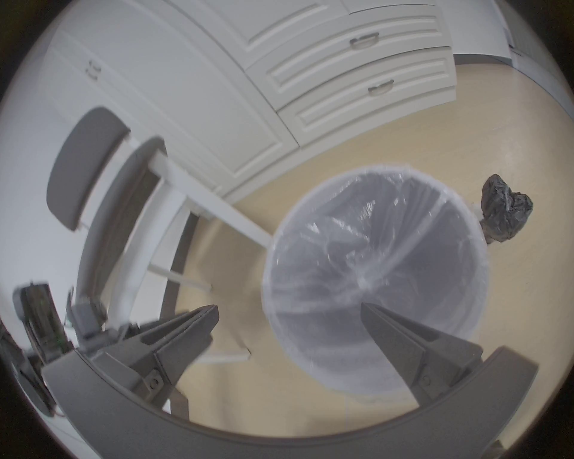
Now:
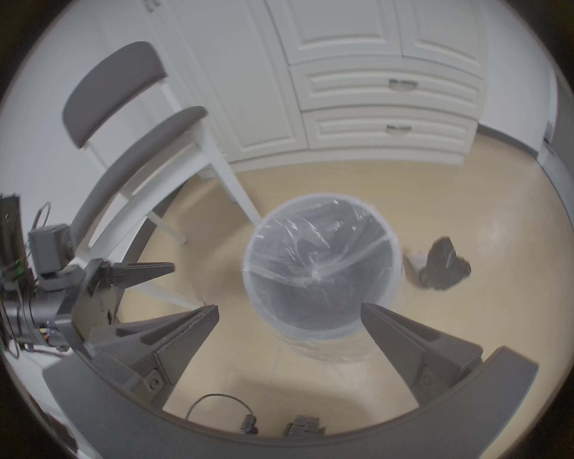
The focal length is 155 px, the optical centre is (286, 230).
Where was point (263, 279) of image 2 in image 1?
[296, 316]
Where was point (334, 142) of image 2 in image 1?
[321, 130]
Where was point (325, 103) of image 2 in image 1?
[294, 94]
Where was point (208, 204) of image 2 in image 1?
[221, 242]
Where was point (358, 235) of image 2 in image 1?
[405, 210]
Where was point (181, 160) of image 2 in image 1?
[154, 204]
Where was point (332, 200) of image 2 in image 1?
[353, 178]
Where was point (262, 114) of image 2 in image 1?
[238, 134]
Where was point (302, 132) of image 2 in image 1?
[284, 134]
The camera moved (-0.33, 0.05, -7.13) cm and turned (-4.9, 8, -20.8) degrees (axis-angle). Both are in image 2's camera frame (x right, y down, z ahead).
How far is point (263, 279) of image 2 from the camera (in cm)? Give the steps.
Match in image 1: (296, 316)
Lens distortion: too large to triangulate
Depth ≈ 23.9 cm
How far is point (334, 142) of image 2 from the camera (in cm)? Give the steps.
Match in image 1: (321, 130)
Lens distortion: too large to triangulate
Depth ≈ 62.1 cm
